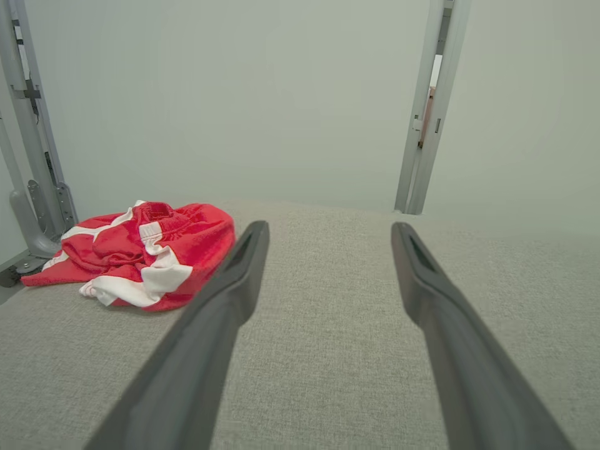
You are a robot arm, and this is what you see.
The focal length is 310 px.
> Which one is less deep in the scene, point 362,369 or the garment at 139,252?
Point 362,369 is nearer.
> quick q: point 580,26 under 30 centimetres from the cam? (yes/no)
No
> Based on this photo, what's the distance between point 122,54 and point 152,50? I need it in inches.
roughly 3.2 inches
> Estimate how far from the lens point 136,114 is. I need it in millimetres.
Roughly 835 millimetres from the viewpoint.
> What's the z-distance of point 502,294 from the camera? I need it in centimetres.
Maybe 32.4 centimetres.
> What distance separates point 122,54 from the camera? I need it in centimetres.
Around 76.7 centimetres.
